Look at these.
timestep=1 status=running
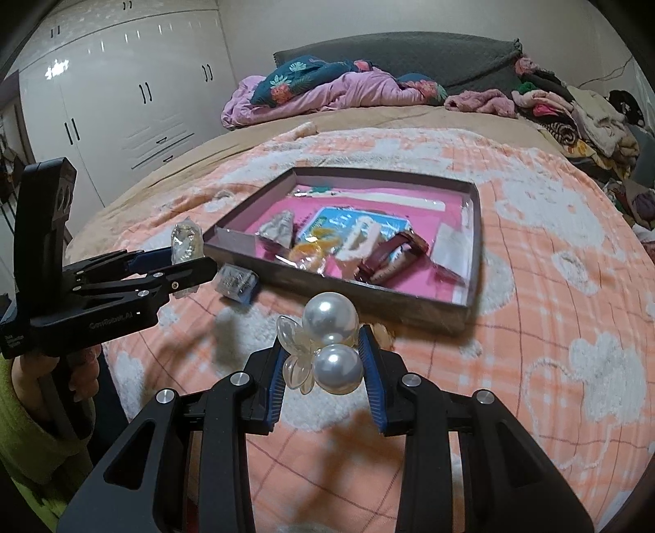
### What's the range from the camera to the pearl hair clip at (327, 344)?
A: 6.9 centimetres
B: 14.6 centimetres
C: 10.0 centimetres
C

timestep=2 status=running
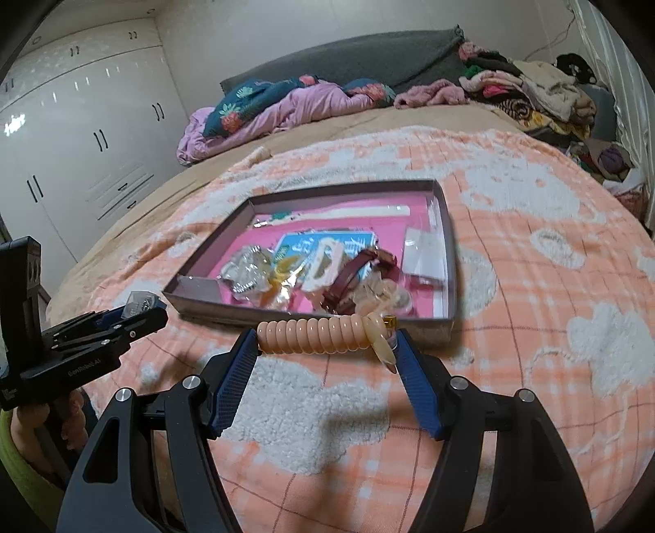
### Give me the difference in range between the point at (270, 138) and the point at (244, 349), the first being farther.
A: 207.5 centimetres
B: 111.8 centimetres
B

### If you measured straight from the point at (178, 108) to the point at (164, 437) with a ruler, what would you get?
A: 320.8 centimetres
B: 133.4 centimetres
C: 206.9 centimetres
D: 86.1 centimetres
A

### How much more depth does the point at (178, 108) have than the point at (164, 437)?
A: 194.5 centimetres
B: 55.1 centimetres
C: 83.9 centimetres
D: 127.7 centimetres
A

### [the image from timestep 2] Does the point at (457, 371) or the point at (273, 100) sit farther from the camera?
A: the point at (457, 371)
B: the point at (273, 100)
B

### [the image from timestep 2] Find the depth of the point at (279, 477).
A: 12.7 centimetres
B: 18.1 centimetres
A

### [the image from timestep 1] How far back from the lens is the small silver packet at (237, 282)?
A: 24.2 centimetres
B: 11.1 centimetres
A

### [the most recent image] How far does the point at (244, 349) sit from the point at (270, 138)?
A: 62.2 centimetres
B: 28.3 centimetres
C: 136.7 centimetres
C

